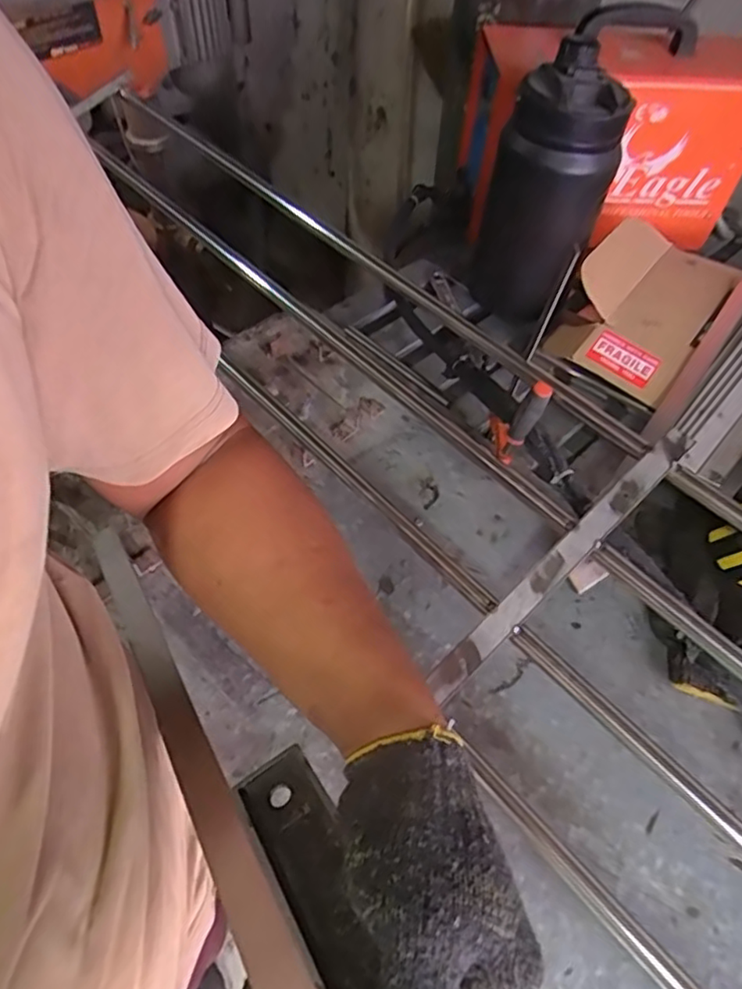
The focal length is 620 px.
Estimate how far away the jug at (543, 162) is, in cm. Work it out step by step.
Edge pixels: (598, 43), (493, 314)
True span ≈ 34.5 cm
Span in the image = √((598 − 493)² + (314 − 43)²) = 291 px
Depth = focal length × true span ÷ span in the image = 620 × 34.5 ÷ 291 = 73.5 cm
